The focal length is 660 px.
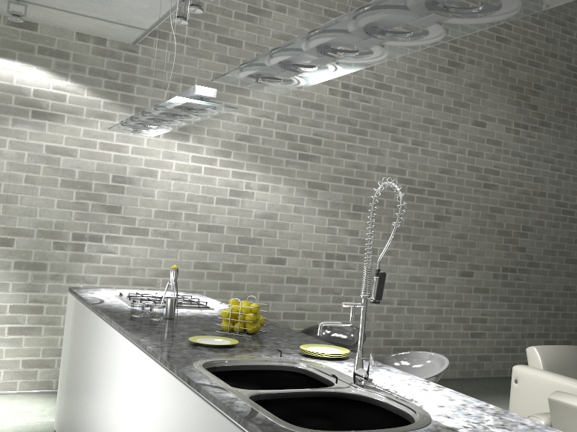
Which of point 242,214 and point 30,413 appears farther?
point 242,214

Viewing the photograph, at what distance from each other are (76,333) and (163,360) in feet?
6.25

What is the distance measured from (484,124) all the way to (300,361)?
5656 millimetres

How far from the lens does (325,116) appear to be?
21.8 ft

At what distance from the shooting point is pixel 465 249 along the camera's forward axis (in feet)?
24.5

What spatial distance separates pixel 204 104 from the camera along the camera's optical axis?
119 inches

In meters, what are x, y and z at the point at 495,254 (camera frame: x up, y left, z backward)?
(-0.46, -2.45, -7.69)

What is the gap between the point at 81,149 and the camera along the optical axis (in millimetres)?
5612

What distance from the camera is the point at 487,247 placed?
7.63m

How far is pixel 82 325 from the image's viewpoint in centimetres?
405

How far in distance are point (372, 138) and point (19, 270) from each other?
361 cm

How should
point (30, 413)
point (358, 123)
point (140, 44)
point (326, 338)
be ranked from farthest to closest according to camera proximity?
1. point (358, 123)
2. point (140, 44)
3. point (30, 413)
4. point (326, 338)

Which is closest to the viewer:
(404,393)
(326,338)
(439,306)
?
(404,393)

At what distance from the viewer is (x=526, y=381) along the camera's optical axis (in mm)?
5451

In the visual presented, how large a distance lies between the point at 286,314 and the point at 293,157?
5.06ft

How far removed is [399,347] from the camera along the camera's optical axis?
7.10m

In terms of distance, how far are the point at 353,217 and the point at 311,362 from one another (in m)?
4.23

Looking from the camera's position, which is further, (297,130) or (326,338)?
(297,130)

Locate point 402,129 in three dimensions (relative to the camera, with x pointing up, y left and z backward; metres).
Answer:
(0.94, -1.23, -7.06)

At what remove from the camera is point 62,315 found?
5.58 m

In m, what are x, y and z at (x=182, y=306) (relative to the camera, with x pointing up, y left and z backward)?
(-0.54, 0.63, -4.00)

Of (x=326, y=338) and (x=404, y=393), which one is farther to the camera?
(x=326, y=338)

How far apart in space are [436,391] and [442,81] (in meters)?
5.54
